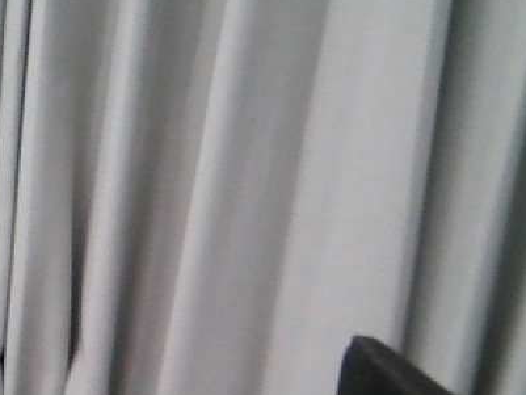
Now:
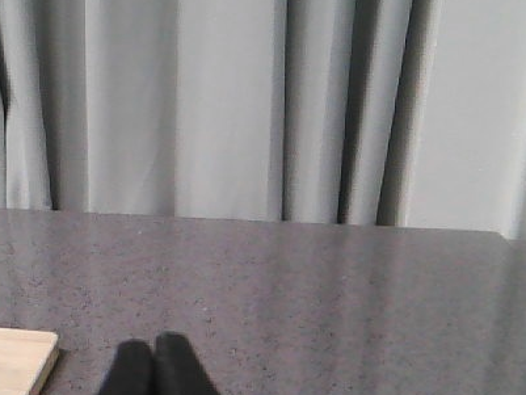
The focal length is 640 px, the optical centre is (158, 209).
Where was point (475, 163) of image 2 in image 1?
out of view
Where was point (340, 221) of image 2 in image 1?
out of view
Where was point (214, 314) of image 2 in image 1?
out of view
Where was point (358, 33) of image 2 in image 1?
[486, 349]
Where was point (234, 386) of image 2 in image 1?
out of view
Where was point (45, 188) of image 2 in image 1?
out of view
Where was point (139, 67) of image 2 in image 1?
[224, 343]
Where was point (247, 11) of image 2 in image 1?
[356, 306]
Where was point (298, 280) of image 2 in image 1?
out of view
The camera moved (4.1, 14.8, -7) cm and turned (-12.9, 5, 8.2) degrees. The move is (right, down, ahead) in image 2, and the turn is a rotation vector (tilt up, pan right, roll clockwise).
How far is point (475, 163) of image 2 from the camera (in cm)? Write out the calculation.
Same point in image 1: out of view, so can't triangulate
Estimated depth ~ 75.2 cm
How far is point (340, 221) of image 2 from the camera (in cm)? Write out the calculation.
Same point in image 1: out of view, so can't triangulate
Estimated depth ~ 81.9 cm
